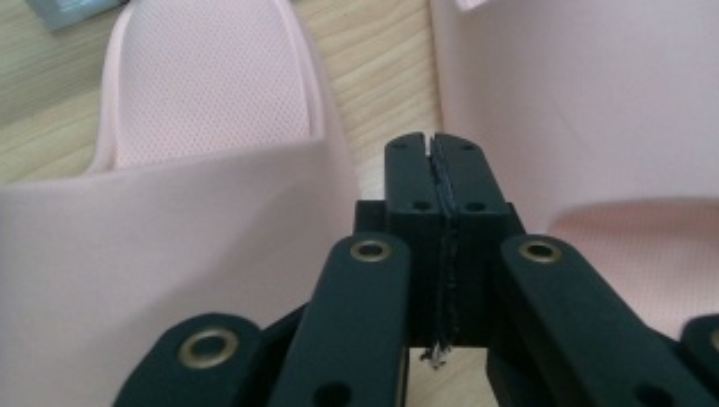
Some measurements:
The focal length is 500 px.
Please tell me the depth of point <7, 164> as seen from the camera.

roughly 0.215 m

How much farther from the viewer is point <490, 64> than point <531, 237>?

roughly 0.090 m

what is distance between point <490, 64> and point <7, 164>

roughly 0.200 m

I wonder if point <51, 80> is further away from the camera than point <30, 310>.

yep

